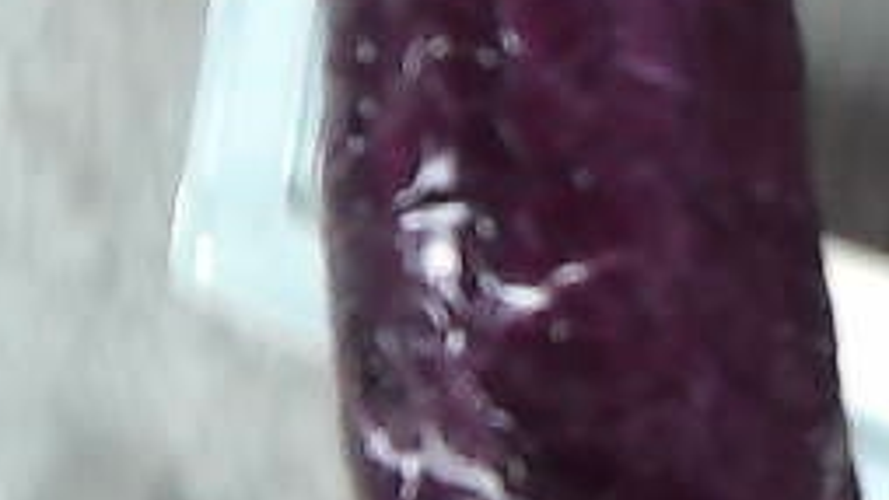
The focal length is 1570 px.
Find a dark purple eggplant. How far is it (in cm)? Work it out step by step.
Position in the image: (603, 477)
Edge pixels: (328, 229), (809, 183)
Size in pixels = sqrt((809 - 328)^2 + (229 - 183)^2) = 483 px
Actual size: about 3.2 cm
Distance = focal length * actual size / size in pixels = 1570 * 3.2 / 483 = 10.4 cm
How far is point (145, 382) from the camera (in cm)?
36.7
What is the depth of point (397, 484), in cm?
10.4
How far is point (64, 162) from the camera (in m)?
0.38
